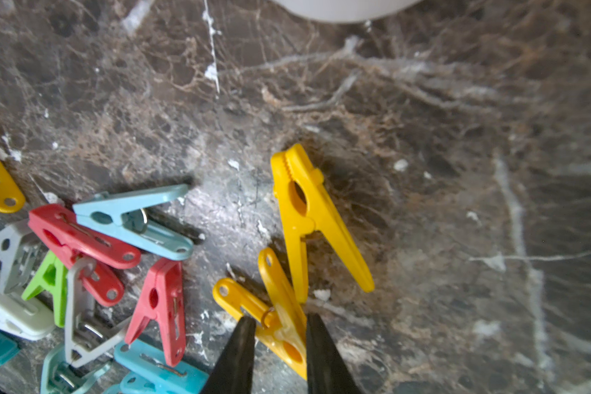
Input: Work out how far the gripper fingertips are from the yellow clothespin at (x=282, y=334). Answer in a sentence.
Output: Right now, the yellow clothespin at (x=282, y=334) is 0.3 cm from the gripper tips.
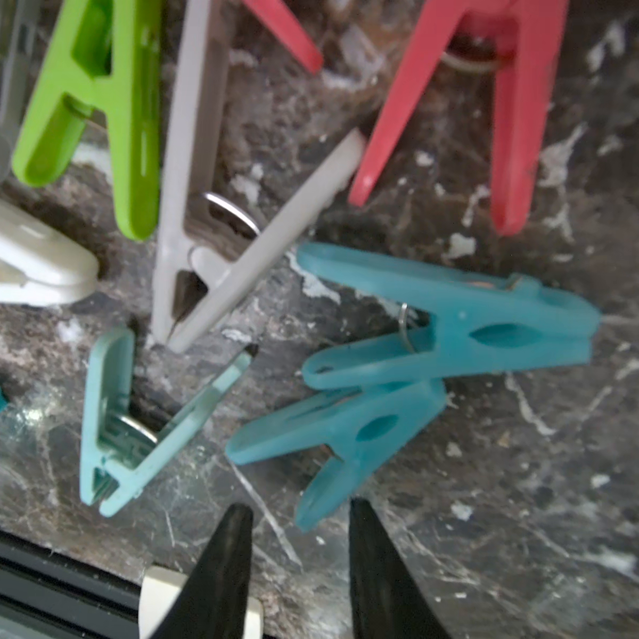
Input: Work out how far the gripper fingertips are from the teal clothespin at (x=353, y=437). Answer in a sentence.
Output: Right now, the teal clothespin at (x=353, y=437) is 3.0 cm from the gripper tips.
